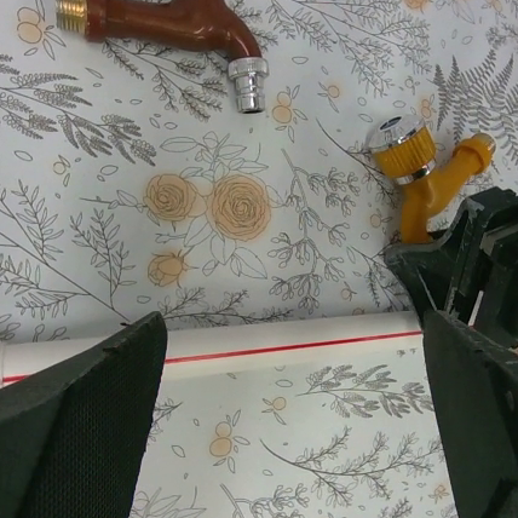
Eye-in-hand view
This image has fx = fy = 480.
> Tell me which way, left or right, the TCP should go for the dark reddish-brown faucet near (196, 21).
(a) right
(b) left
(b) left
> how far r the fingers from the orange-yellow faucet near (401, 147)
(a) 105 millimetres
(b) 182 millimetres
(b) 182 millimetres
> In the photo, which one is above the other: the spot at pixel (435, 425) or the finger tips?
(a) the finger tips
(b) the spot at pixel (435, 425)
(a) the finger tips
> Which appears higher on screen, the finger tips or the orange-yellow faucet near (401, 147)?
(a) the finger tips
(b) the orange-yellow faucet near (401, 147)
(b) the orange-yellow faucet near (401, 147)
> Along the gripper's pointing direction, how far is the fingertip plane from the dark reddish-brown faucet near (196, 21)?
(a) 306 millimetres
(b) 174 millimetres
(b) 174 millimetres
